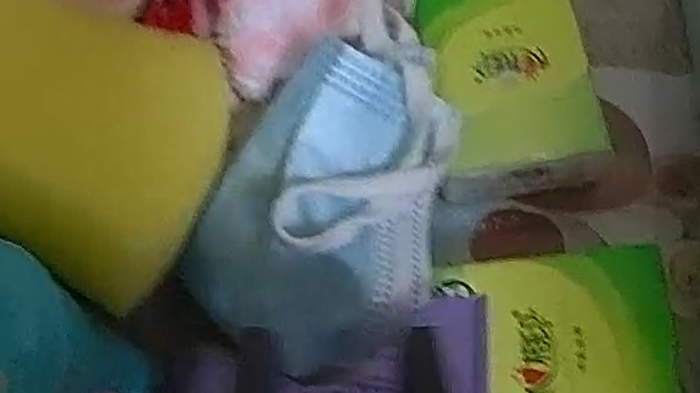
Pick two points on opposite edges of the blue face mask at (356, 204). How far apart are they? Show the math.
True size ≈ 5.3 cm
Edge pixels: (251, 129), (431, 258)
Apparent size = √((431 - 251)² + (258 - 129)²) = 221 px
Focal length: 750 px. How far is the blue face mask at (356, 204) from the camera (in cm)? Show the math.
Distance = focal length · true size / apparent size = 750 · 5.3 / 221 = 18.0 cm
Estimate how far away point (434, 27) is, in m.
0.208
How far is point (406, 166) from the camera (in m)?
0.178
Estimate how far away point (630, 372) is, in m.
0.159
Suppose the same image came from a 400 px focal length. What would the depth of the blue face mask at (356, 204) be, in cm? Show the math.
Distance = focal length · true size / apparent size = 400 · 5.3 / 221 = 9.6 cm
